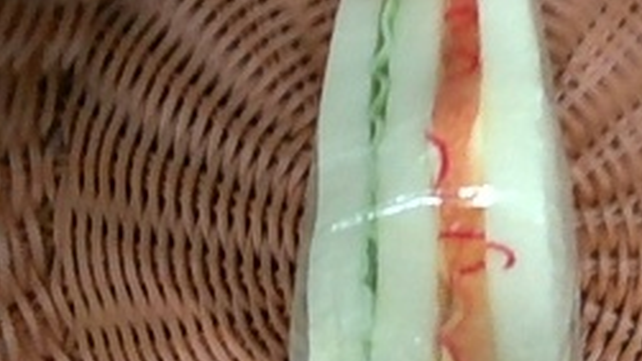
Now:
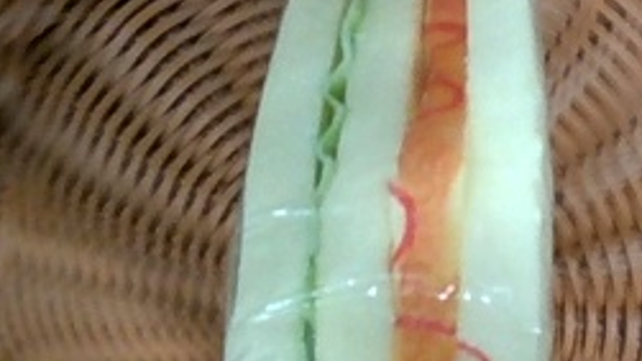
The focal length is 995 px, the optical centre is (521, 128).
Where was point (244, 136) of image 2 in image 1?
[311, 89]
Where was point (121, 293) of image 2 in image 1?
[176, 251]
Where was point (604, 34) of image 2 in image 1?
out of view
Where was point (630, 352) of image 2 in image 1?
out of view
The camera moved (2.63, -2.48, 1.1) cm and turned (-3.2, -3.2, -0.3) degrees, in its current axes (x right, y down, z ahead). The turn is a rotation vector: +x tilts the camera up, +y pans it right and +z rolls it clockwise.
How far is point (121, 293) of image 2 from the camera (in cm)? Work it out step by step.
Same point in image 1: (176, 251)
Lens distortion: small
With the camera's turn undone = (176, 251) rotated by (3.2, 3.2, 0.3) degrees = (238, 192)
Parallax in x = 238 - 121 = 117 px
Pixels from centre = 238 - 521 = -283 px
Depth = (focal length × move right - pixels from centre × move ahead) / parallax = (995 × 2.63 - (-283) × 1.1) / 117 = (2616.85 - (-311.3)) / 117 = 2928.15 / 117 = 25.0 cm
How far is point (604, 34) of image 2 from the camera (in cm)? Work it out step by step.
Same point in image 1: out of view, so can't triangulate
Depth by eye ≈ 22.5 cm
